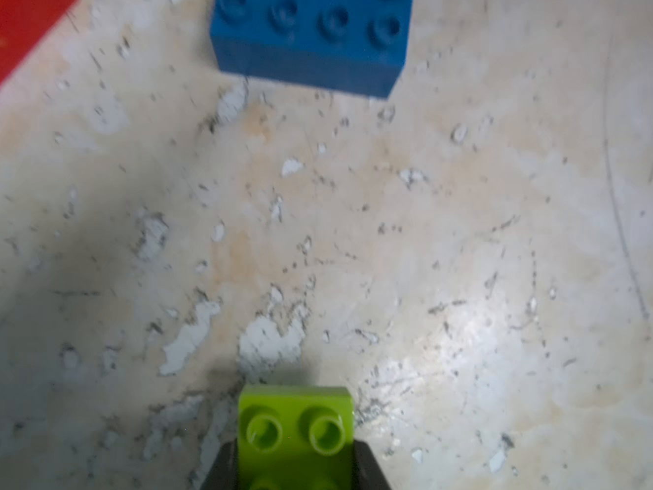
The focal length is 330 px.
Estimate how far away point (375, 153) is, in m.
0.122
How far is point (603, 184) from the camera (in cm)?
12.2
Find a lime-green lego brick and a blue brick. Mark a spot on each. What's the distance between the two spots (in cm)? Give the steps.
Lime-green lego brick: pixel (297, 422), depth ~ 8.3 cm
Blue brick: pixel (313, 29), depth ~ 10.5 cm
Difference across the image ~ 10.7 cm
Depth difference = 10.5 - 8.3 = 2.2 cm
Straight-line distance = sqrt(difference across the image**2 + depth difference**2) = sqrt(10.7**2 + 2.2**2) = 10.9 cm
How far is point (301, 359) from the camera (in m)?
0.116
